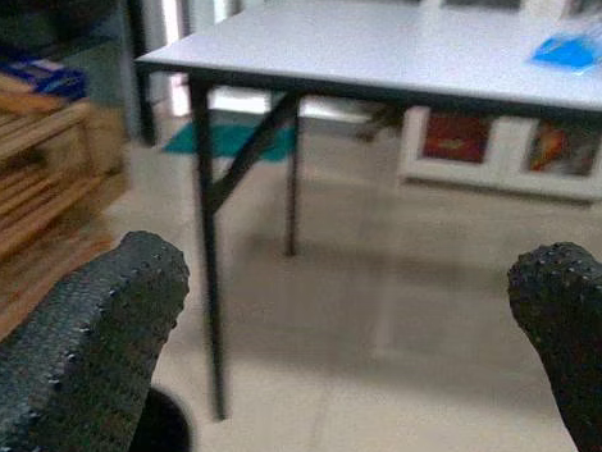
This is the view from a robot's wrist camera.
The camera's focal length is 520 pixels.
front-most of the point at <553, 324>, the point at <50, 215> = the point at <553, 324>
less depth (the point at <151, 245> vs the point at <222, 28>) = the point at <151, 245>
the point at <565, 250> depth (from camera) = 9.3 centimeters
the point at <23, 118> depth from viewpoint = 114.3 centimeters
